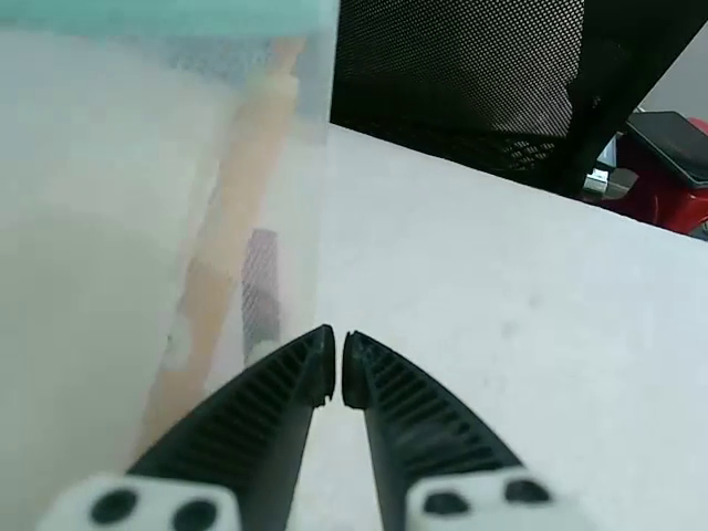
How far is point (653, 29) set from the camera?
443 millimetres

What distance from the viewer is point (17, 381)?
23.9 cm

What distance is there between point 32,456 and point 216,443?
18.5 centimetres

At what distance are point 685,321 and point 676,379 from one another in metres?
0.055

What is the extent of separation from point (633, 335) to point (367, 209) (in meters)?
0.198

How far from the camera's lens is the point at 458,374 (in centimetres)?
28.5

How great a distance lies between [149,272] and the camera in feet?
0.914

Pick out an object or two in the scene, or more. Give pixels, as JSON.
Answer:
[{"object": "pencil", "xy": [238, 221]}]

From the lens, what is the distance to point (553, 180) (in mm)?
596

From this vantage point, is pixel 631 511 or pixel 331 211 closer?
pixel 631 511

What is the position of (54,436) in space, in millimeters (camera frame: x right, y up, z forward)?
(-141, -77, 226)

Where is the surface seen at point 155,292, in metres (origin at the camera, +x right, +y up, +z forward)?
(-0.114, -0.014, 0.270)

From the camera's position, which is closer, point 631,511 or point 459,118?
point 631,511

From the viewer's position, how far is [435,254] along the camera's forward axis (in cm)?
34.8

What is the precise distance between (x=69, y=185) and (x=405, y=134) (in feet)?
1.257

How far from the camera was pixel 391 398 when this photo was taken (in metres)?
0.107

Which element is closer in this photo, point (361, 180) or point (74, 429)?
point (74, 429)

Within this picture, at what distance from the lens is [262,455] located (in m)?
0.088
